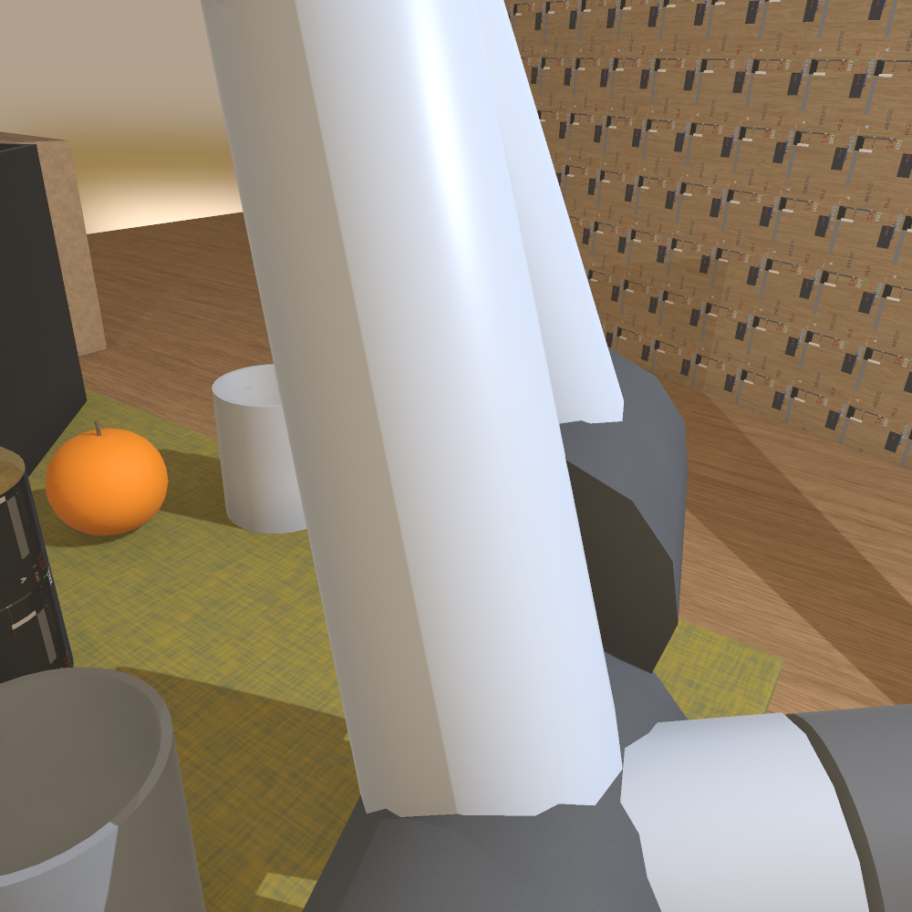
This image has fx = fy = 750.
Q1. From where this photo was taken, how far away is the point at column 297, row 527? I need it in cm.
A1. From the lens, the point at column 297, row 527 is about 50.7 cm away.

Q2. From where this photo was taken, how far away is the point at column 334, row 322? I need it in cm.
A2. From the lens, the point at column 334, row 322 is about 15.0 cm away.

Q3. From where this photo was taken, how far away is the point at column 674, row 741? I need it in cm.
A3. From the lens, the point at column 674, row 741 is about 17.4 cm away.

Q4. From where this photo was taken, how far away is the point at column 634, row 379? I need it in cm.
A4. From the lens, the point at column 634, row 379 is about 24.3 cm away.

